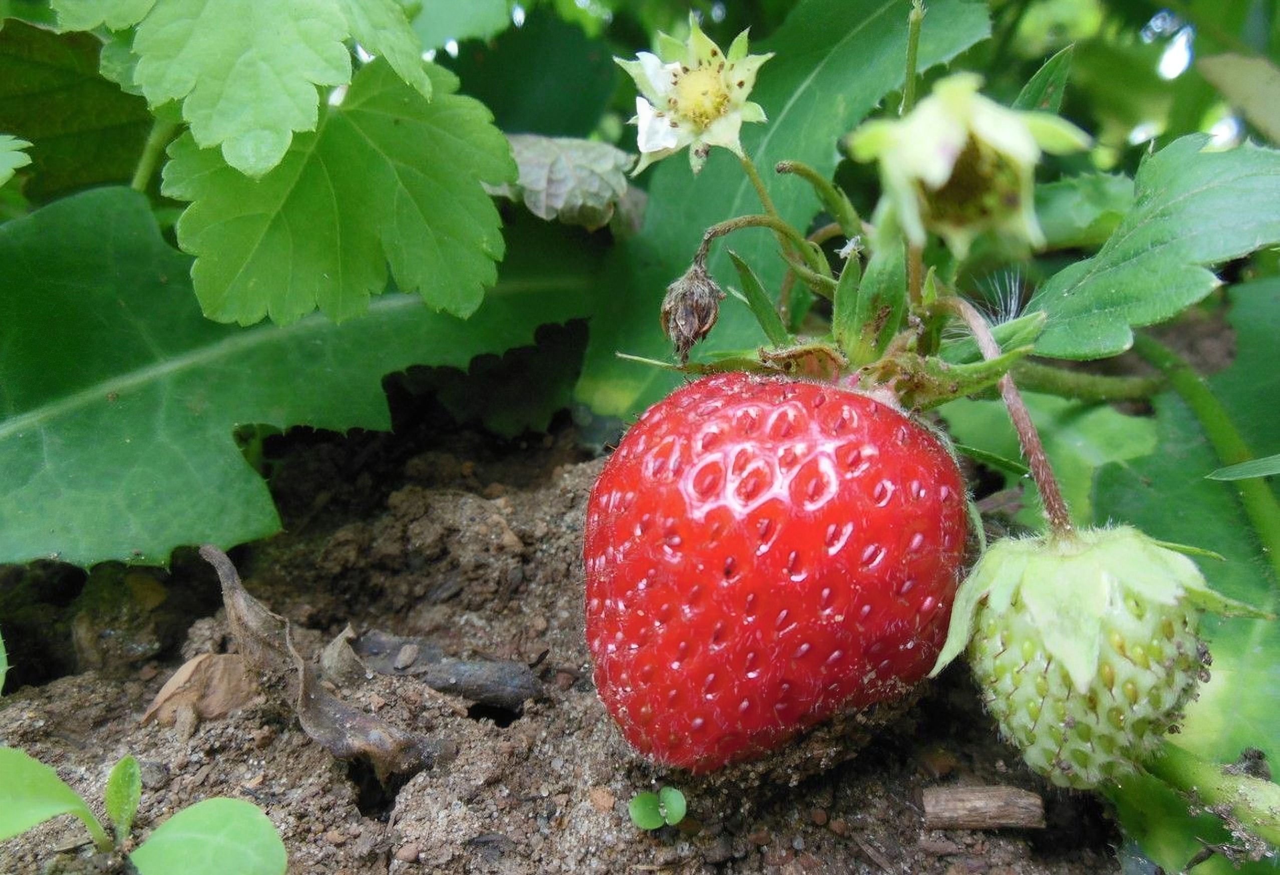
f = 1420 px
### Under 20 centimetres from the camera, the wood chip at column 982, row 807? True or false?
True

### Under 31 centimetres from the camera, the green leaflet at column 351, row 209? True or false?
True

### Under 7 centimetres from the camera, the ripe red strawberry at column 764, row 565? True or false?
False

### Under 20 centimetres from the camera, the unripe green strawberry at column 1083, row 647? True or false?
True

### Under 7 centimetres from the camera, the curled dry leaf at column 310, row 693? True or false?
False

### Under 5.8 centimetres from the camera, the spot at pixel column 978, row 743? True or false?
False

